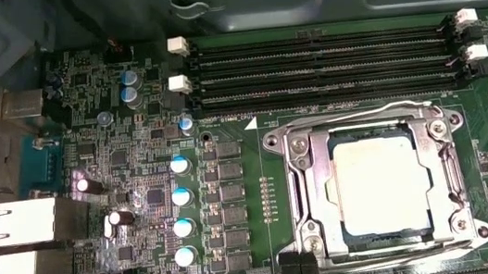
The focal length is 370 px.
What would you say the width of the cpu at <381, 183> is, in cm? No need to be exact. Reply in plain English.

The cpu at <381, 183> measures 5 centimetres across.

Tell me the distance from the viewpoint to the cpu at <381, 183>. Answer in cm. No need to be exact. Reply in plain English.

From the viewpoint of this photo, the cpu at <381, 183> is 17 centimetres away.

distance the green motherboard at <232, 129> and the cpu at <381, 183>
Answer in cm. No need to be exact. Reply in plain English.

From the green motherboard at <232, 129> to the cpu at <381, 183> it is 8 centimetres.

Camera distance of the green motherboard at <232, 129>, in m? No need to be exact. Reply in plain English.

Looking through the camera, the green motherboard at <232, 129> is about 0.18 metres away.

